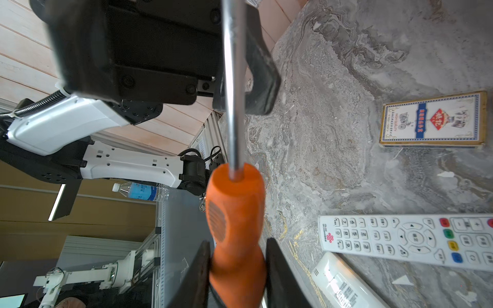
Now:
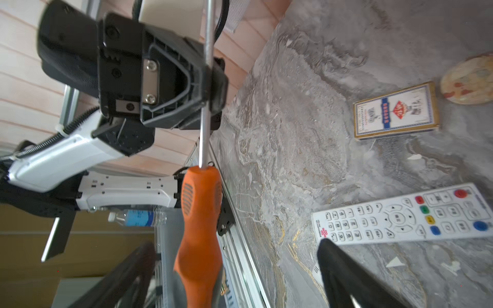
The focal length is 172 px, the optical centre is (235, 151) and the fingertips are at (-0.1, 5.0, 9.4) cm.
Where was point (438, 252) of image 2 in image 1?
[455, 279]
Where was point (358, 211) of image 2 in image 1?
[371, 222]
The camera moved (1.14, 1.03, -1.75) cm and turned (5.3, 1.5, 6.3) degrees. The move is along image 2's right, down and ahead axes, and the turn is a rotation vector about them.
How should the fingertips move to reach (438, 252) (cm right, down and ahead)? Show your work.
Same point in image 1: (455, 279)
Lens distortion: small, but non-square pixels can throw off triangulation
Depth ~ 19.6 cm
Right of the camera ~ 23.2 cm
Down from the camera ~ 10.8 cm
Offset = (right, down, depth) - fingertips = (23.2, 10.8, 19.6) - (-0.1, 5.0, 9.4) = (23.3, 5.8, 10.2) cm
Between the fingers? no
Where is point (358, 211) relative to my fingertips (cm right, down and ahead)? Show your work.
Same point in image 1: (371, 222)
Lens distortion: small
With the camera's turn undone = (371, 222) rotated by (-5.3, -1.5, -6.3) degrees = (377, 224)
Parallax in x = 377 - 358 = 19 px
Pixels from centre = 377 - 235 = 142 px
Depth = (focal length * move right - pixels from centre * move ahead) / parallax = (172 * 1.14 - 142 * (-1.75)) / 19 = (196.08 - (-248.5)) / 19 = 444.58 / 19 = 23.4 cm
Right of the camera ~ 16.8 cm
Down from the camera ~ 7.7 cm
Offset = (right, down, depth) - fingertips = (16.8, 7.7, 23.4) - (-0.1, 5.0, 9.4) = (16.9, 2.7, 14.0) cm
Between the fingers? no
